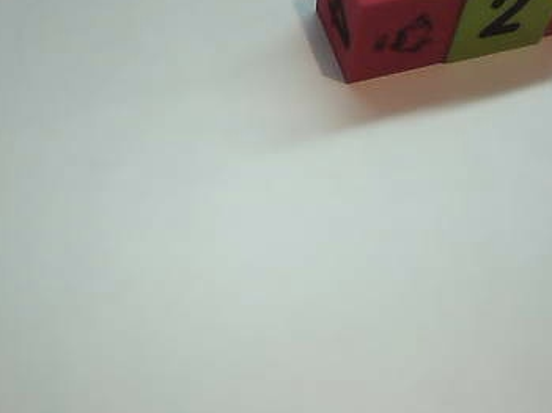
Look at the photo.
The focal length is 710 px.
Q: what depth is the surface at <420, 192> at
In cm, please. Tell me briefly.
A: The distance between the lens and the surface at <420, 192> is 32.3 cm.
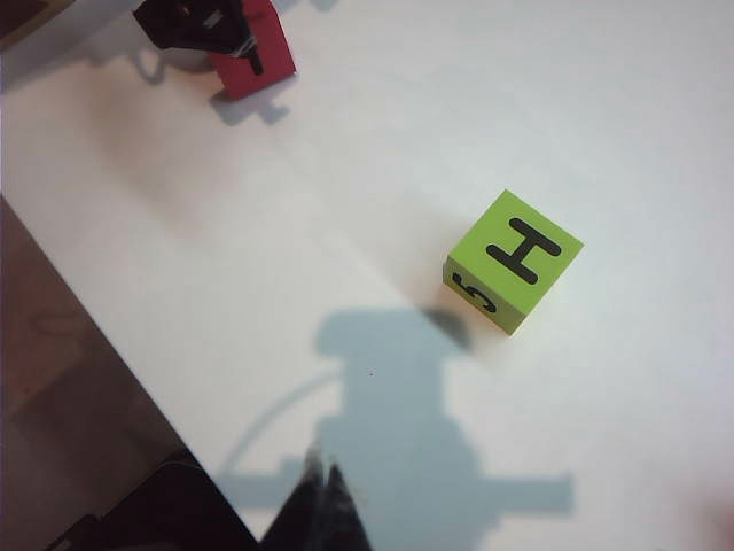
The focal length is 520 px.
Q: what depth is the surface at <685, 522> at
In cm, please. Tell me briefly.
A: The distance between the lens and the surface at <685, 522> is 27.3 cm.
